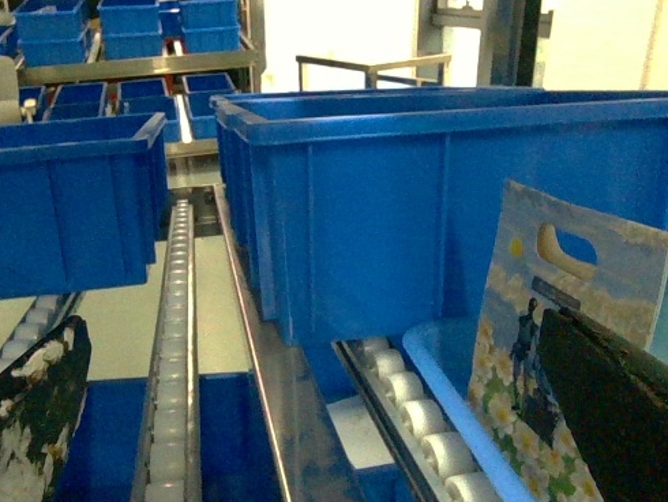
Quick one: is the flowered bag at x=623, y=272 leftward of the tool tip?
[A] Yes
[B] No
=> B
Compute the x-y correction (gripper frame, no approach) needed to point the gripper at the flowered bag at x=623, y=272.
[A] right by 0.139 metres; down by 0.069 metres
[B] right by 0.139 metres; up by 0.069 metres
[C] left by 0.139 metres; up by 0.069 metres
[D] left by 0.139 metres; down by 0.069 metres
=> A
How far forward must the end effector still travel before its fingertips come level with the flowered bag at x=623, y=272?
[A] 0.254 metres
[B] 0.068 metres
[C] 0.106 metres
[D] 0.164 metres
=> C
